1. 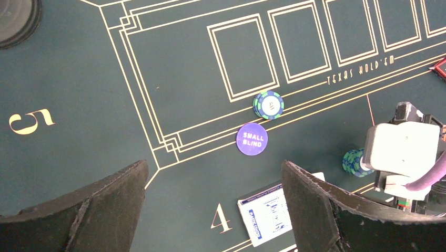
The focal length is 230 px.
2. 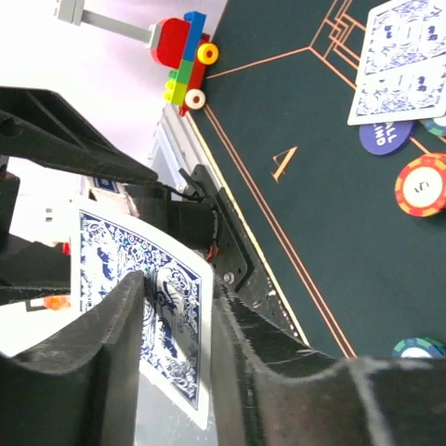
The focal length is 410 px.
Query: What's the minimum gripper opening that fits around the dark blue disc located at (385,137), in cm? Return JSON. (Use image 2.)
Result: {"estimate_cm": 2.5}
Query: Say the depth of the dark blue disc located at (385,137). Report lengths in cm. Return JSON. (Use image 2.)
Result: {"estimate_cm": 31.1}
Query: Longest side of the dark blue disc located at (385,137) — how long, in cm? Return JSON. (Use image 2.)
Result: {"estimate_cm": 3.8}
